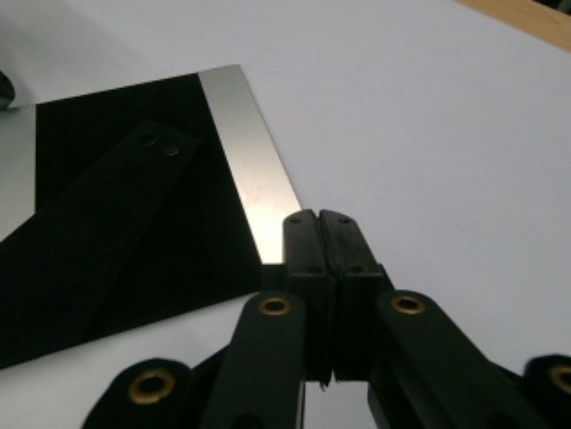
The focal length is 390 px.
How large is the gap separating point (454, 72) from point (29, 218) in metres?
0.28

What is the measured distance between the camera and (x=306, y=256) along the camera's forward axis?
84 mm

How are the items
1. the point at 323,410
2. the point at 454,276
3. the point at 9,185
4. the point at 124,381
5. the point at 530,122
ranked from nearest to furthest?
the point at 124,381, the point at 323,410, the point at 454,276, the point at 9,185, the point at 530,122

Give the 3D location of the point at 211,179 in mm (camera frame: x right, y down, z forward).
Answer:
(-40, -19, 211)

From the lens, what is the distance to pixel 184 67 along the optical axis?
265mm

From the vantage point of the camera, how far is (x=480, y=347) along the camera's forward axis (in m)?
0.17

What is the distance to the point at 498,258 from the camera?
19.4cm

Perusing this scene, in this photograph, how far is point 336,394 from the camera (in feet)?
0.52

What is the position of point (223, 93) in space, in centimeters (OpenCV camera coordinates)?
(-4.0, -7.8, 25.1)

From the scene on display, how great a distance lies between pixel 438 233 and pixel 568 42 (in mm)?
256

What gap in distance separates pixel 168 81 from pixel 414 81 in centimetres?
16.5

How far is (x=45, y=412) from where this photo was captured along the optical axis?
0.495 ft

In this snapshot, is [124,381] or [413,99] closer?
[124,381]

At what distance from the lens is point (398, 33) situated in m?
0.29

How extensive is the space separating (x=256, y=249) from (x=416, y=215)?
0.09 metres

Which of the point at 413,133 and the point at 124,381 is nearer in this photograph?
the point at 124,381

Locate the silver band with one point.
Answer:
(250, 161)

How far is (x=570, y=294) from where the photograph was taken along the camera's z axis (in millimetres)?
185
